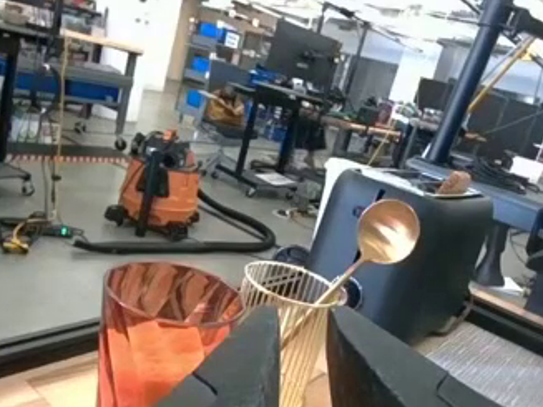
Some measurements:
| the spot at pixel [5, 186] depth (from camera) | 3279 mm |
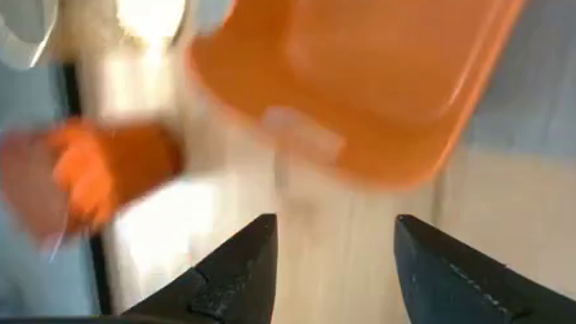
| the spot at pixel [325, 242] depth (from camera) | 297 mm |
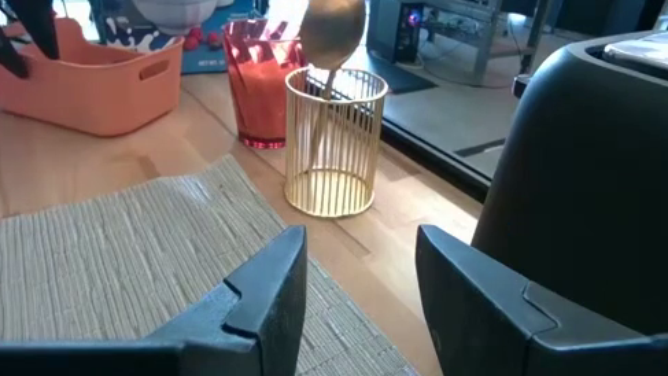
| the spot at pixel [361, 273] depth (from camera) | 272 mm |
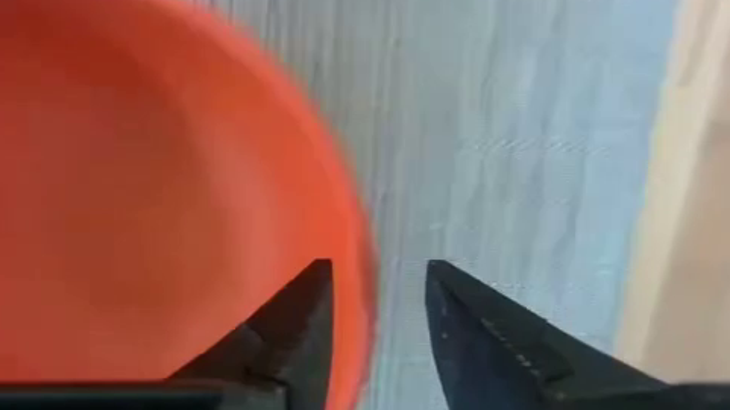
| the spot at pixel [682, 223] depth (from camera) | 199 mm |
